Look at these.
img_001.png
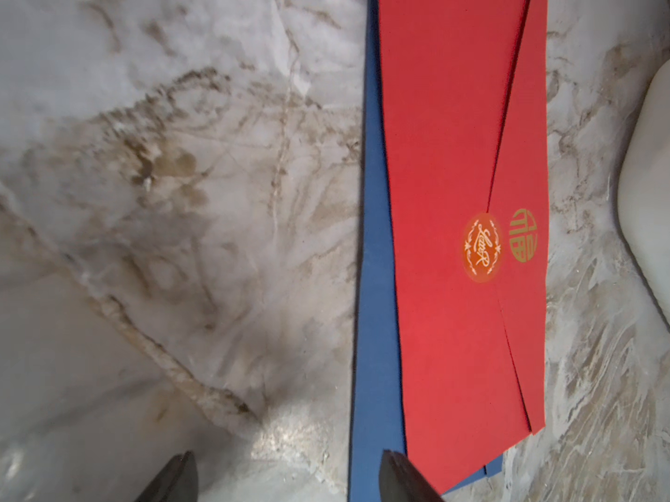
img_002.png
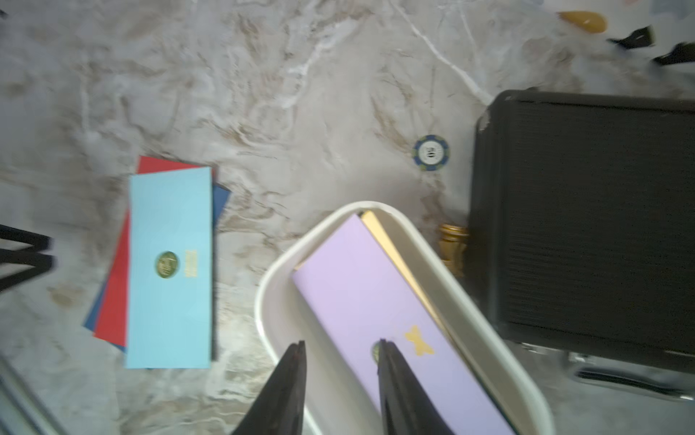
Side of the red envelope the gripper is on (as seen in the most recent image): right
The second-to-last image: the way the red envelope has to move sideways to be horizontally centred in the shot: left.
